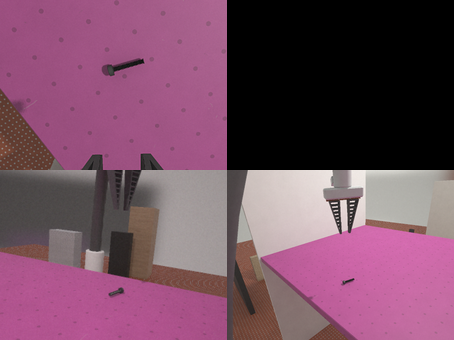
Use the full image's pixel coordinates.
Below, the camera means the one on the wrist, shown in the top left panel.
Input: Is the bolt at (x=123, y=66) or point (x=21, y=120) the nearer one? Answer in a sentence.
Output: Of the bolt at (x=123, y=66) and point (x=21, y=120), the camera is closer to the bolt at (x=123, y=66).
Input: Depth to point (x=2, y=87), please. Measure in inches. Answer in a sentence.
Output: Point (x=2, y=87) has a depth from the camera of 15 inches.
Input: Report the depth value at point (x=0, y=80). Measure in inches. Answer in a sentence.
Output: By my estimate, point (x=0, y=80) is 14 inches from the camera.
Input: So how far away from us is point (x=60, y=4) in this picture in inches? Answer in a sentence.
Output: The image puts point (x=60, y=4) at a depth of 13 inches.
Input: Checking: how far is the bolt at (x=123, y=66) from point (x=0, y=80) in inches? Answer in a sentence.
Output: The distance separating the bolt at (x=123, y=66) and point (x=0, y=80) is roughly 7 inches.
Input: What's the straight distance from point (x=41, y=39) over to point (x=159, y=79) in inches? Answer in a sentence.
Output: Going straight from point (x=41, y=39) to point (x=159, y=79) covers 7 inches.
